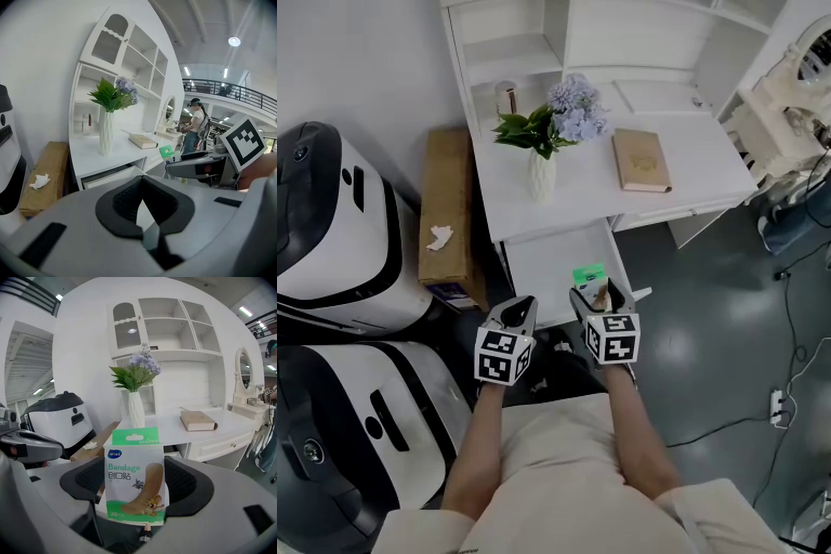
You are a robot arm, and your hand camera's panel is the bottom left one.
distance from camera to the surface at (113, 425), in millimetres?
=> 796 mm
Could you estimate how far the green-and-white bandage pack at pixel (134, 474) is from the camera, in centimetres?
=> 7.8 cm
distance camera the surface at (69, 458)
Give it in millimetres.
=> 458 mm
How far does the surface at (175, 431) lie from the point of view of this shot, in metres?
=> 0.386 m
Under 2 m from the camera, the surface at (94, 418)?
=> yep
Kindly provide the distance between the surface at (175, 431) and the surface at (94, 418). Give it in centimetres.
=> 93.3 cm
